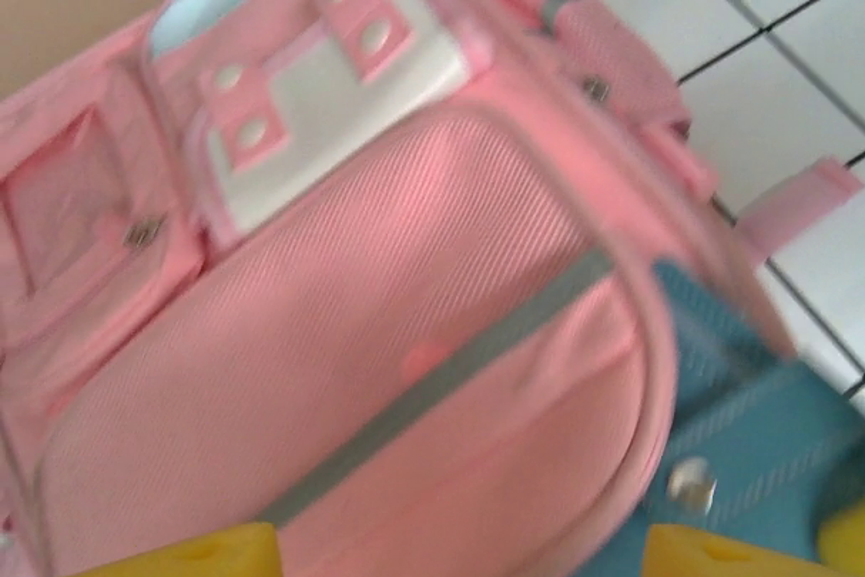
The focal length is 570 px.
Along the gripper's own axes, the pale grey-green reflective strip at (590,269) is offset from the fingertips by three centimetres right, two centimetres up and eight centimetres forward.
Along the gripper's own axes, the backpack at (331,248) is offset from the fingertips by four centimetres left, two centimetres up and eleven centimetres forward.
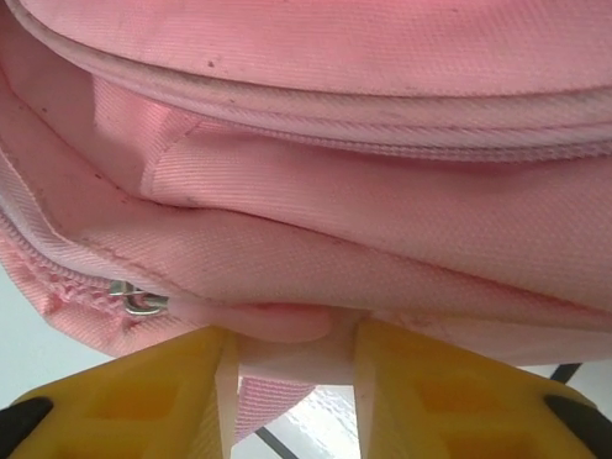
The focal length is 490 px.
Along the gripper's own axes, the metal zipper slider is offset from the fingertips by three centimetres left, zero centimetres up and one centimetre forward.
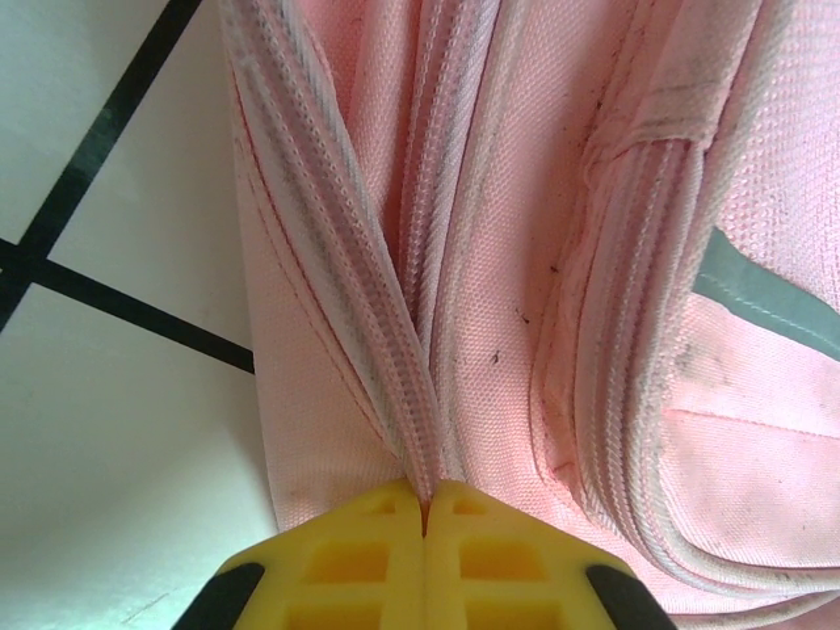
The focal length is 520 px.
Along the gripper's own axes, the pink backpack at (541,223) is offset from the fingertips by three centimetres right, four centimetres up and four centimetres forward.
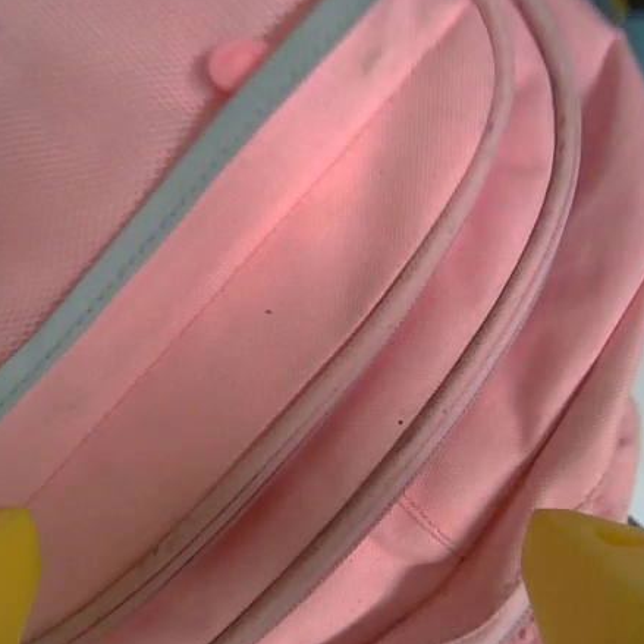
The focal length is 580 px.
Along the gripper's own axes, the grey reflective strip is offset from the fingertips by zero centimetres right, seven centimetres up and eight centimetres forward.
